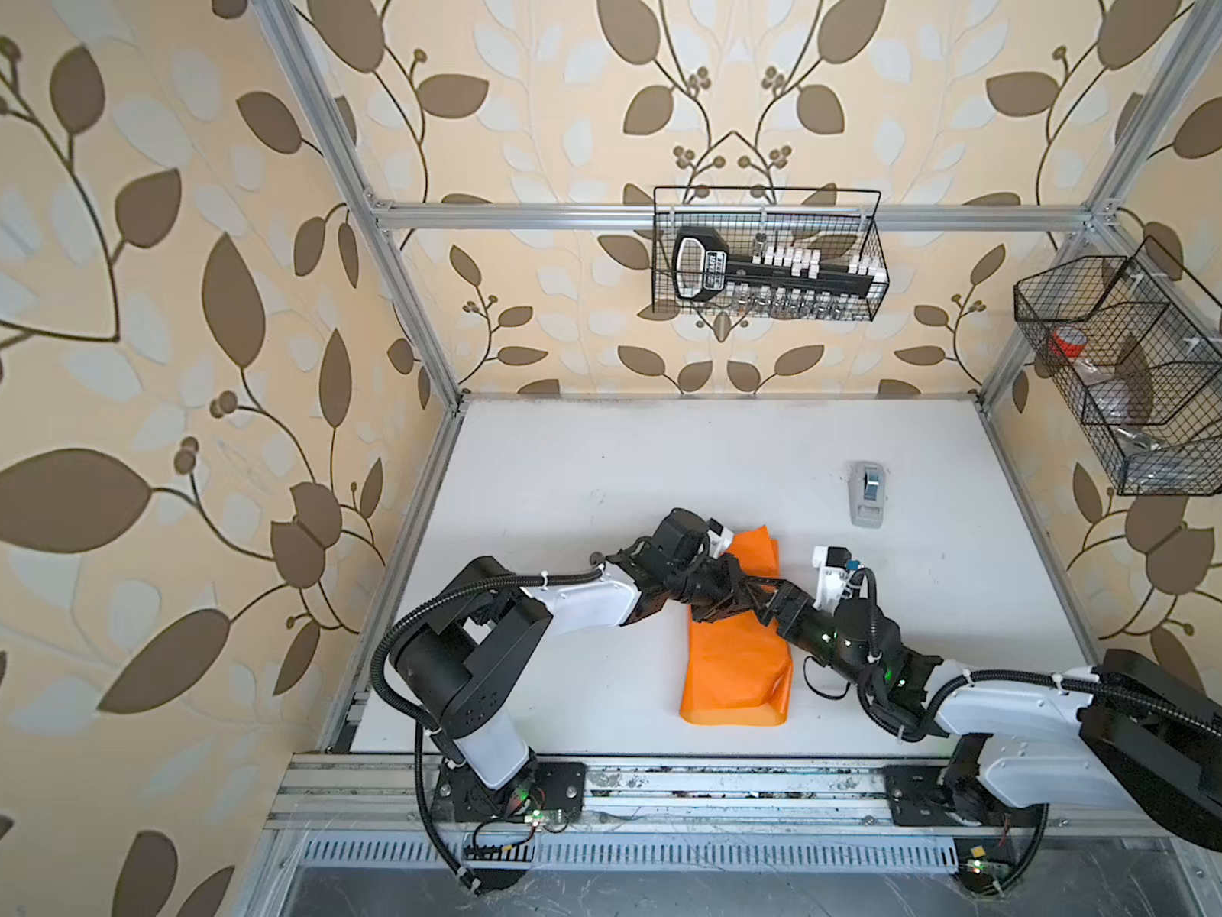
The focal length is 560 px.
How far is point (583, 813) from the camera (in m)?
0.74
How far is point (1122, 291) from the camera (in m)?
0.84
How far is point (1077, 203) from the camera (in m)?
0.93
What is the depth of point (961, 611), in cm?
92.6
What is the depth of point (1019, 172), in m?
0.89
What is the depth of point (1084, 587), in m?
0.98
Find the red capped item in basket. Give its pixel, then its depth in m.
(1070, 339), 0.888 m
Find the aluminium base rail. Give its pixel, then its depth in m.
(300, 794), 0.767 m
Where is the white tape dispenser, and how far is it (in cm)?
(867, 479), 102.6 cm
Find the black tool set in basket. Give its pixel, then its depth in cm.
(703, 264), 84.9 cm
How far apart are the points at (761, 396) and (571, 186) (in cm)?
58.0
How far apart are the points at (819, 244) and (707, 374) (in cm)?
36.7
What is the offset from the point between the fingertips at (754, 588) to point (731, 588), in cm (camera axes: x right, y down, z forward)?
-4.0, -1.5, -6.4
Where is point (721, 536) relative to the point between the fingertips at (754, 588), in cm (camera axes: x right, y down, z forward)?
-4.7, -7.1, 3.4
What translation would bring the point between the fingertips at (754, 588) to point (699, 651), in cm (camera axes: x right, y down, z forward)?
-8.1, 8.7, -1.3
